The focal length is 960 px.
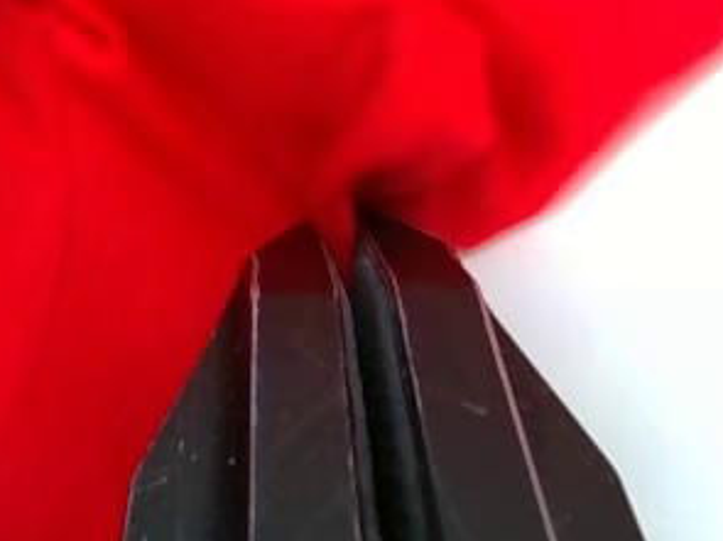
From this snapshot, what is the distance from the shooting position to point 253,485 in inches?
2.44

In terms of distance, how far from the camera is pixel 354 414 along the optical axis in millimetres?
68

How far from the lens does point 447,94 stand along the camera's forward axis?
88 millimetres

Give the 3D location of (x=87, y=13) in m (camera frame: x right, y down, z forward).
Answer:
(-0.030, -0.028, 0.101)

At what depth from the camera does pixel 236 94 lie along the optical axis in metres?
0.096

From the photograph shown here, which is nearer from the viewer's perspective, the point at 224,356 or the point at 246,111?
the point at 224,356

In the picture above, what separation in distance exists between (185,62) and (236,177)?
0.013m

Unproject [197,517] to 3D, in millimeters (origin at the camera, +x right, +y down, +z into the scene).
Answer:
(-10, 15, 61)

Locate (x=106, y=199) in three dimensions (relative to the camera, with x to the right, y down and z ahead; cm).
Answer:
(-2.8, -0.8, 10.4)

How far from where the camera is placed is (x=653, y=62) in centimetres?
9.4

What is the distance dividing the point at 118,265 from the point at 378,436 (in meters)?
0.045

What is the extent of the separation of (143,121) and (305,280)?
3.6cm

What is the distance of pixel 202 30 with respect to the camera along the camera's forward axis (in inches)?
3.74

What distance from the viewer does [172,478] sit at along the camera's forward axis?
64mm

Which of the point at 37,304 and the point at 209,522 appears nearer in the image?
the point at 209,522

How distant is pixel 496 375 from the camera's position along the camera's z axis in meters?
0.070

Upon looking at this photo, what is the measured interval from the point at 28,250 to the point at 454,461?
6.2cm

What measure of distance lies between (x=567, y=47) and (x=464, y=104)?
0.51 inches

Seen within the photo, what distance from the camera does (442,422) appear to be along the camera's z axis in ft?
0.217

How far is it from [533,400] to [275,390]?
0.059ft

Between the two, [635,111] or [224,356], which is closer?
[224,356]
